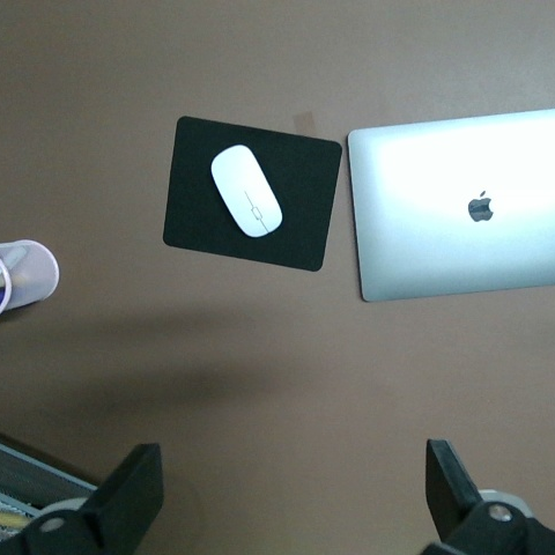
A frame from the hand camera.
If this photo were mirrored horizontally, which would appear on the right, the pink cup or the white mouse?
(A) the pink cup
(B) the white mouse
A
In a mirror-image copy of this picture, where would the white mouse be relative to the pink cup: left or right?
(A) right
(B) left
B
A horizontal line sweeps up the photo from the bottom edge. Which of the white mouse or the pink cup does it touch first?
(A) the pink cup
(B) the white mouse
A
